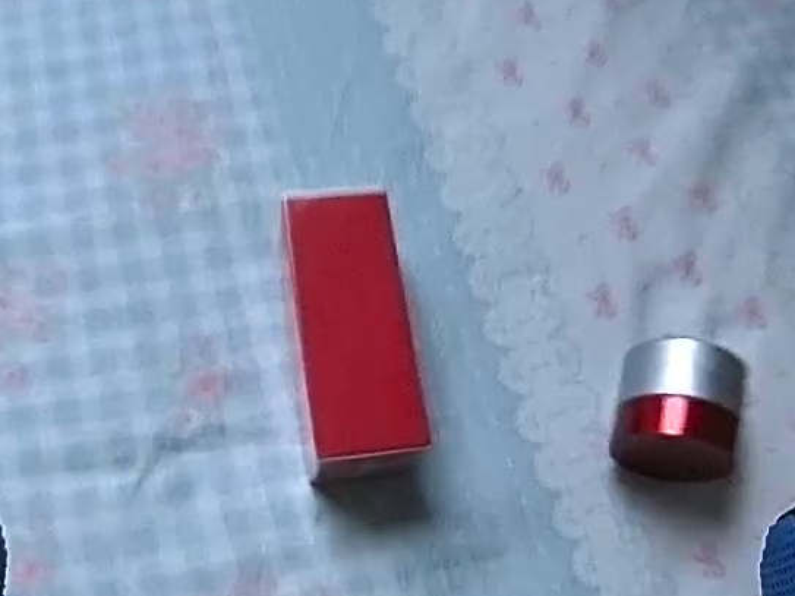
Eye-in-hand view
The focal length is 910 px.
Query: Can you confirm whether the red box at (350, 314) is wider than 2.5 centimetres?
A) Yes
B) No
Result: A) Yes
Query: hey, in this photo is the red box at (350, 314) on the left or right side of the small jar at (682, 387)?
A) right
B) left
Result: B) left
